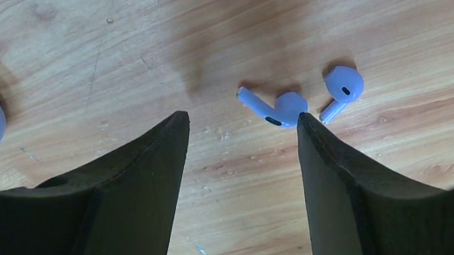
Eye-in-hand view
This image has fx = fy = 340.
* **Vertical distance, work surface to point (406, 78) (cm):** 0
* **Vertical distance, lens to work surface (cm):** 12
